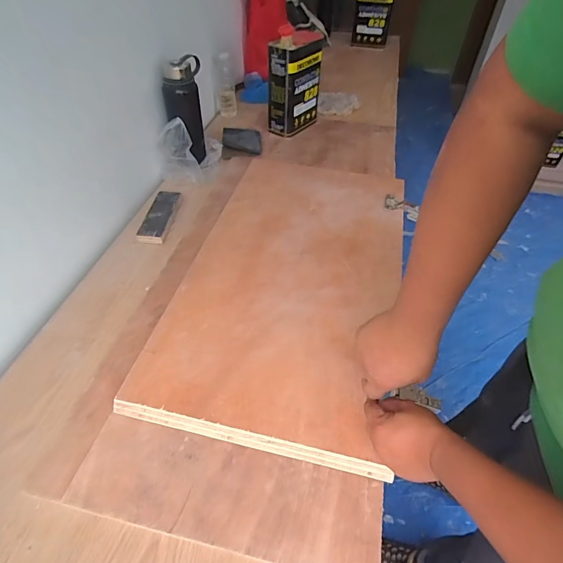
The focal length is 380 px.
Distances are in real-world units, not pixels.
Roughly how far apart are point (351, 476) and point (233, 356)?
0.245 meters

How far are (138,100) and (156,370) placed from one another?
2.250 ft

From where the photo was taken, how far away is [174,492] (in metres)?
0.491

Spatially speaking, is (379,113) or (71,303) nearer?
(71,303)

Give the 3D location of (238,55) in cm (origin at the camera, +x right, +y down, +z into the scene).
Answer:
(-15.5, -82.2, 138.6)

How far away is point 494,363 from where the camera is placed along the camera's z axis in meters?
1.325

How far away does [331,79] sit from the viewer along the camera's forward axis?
4.961 ft

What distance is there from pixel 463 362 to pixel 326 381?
3.162 feet

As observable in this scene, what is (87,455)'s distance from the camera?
1.680 ft

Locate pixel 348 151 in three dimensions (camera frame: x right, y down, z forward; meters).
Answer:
(0.194, -0.373, 1.094)

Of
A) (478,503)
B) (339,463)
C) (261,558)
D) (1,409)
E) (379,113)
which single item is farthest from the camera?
(379,113)

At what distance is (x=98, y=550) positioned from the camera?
451 millimetres

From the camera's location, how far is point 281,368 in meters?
0.602

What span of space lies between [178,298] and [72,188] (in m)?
0.532

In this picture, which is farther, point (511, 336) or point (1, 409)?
point (511, 336)

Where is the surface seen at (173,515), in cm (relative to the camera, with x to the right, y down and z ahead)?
(-13.5, 29.2, 47.4)

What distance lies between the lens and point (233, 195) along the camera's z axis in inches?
35.84

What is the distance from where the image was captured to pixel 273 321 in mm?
663

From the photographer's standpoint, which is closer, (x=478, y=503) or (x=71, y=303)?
(x=478, y=503)

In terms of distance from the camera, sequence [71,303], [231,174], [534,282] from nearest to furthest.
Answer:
[71,303] < [231,174] < [534,282]

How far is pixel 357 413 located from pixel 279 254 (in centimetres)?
35.3

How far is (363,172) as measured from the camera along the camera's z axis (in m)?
1.011

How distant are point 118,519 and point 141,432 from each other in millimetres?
107
